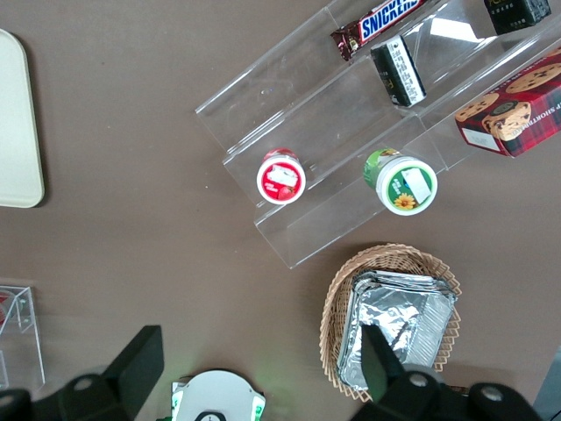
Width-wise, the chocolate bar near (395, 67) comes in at 1.5 inches.
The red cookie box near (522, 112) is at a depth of 11.7 inches.
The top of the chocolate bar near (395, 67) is 5.7 inches above the table.
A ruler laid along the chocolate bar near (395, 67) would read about 2.9 inches.
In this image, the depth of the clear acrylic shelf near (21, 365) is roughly 26.2 inches.
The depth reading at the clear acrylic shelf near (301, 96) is 20.1 inches.
